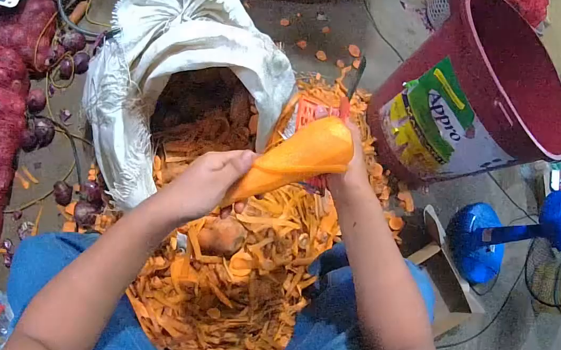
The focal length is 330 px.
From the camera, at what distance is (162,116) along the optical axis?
0.76 metres

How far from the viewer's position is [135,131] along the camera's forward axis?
2.078ft

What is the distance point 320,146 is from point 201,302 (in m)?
0.44

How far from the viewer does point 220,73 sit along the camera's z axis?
776mm

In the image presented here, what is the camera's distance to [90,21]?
0.87m

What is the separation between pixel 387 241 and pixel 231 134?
0.48m

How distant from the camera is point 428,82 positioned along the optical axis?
27.83 inches

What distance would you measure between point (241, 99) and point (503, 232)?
1132 mm

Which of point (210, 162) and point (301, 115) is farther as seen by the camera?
point (301, 115)

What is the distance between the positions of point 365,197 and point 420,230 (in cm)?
76.4

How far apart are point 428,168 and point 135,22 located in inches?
32.43

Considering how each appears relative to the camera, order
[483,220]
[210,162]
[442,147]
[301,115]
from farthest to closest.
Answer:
[483,220]
[442,147]
[301,115]
[210,162]

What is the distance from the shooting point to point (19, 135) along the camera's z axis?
0.69 m

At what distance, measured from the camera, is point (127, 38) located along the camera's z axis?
1.799 feet

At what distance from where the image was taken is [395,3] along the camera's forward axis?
4.133 feet

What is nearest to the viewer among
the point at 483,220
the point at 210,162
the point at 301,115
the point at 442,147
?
the point at 210,162

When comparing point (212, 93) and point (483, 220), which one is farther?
point (483, 220)

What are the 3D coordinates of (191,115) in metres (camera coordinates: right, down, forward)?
(-0.211, -0.146, 0.760)

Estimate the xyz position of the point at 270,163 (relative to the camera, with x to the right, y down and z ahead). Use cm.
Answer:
(-1.1, -1.2, 33.4)

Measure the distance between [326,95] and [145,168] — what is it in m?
0.61

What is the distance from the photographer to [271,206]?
655 mm

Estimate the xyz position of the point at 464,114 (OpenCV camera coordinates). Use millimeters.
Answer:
(415, -140, 636)
